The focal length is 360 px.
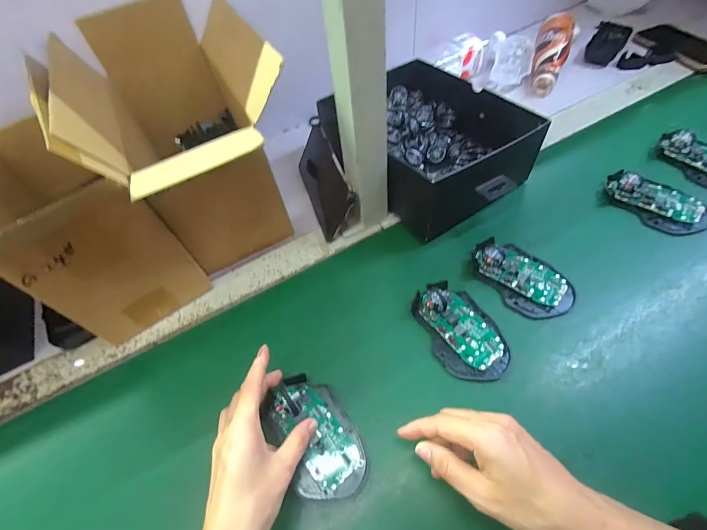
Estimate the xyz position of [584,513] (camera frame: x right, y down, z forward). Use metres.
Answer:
(0.151, 0.163, 0.236)

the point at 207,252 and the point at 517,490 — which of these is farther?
the point at 207,252

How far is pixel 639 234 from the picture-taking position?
0.465 metres

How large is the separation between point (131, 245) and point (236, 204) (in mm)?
119

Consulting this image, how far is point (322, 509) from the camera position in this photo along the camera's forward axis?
1.012 feet

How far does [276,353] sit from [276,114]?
431 mm

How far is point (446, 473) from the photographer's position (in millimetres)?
267

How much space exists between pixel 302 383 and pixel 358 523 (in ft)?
0.425

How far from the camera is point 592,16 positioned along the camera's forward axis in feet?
2.713

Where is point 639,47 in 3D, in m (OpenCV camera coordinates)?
(0.561, -0.428, 0.722)

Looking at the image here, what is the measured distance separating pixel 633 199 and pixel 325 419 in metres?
0.473

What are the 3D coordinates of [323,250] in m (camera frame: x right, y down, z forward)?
(-0.040, -0.019, 0.473)

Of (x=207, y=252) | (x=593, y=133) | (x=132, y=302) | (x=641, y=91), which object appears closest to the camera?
(x=132, y=302)

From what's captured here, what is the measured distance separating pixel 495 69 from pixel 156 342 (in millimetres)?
729

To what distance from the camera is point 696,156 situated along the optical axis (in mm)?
519

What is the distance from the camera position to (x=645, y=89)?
642 mm

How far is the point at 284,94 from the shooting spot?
614 mm

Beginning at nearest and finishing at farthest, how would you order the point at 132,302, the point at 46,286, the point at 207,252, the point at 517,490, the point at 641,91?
the point at 517,490, the point at 46,286, the point at 132,302, the point at 207,252, the point at 641,91

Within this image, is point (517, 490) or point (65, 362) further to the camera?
point (65, 362)

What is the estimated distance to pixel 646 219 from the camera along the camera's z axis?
1.524 feet

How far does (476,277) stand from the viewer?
42.8 centimetres

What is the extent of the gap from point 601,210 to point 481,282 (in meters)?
0.220

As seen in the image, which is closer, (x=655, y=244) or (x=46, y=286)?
(x=46, y=286)
